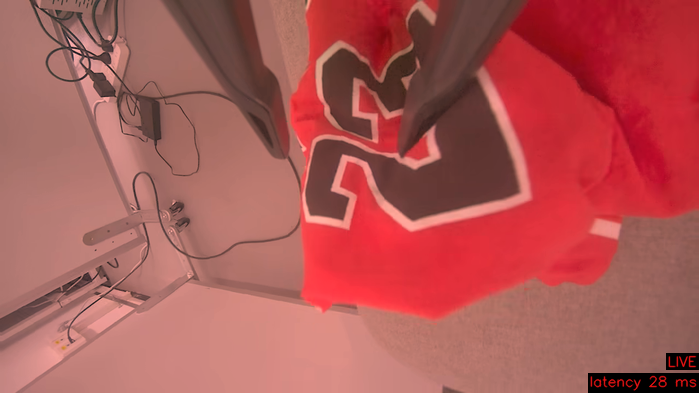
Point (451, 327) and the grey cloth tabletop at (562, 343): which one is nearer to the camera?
the grey cloth tabletop at (562, 343)
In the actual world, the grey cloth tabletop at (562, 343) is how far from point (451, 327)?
86 mm
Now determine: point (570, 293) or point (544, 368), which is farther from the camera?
point (544, 368)
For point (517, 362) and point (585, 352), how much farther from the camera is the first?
35 mm
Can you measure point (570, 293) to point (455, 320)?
95 mm
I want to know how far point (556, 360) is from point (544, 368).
17 mm
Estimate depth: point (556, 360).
212 mm
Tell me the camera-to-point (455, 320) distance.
243 mm
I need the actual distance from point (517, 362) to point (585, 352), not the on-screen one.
55 mm
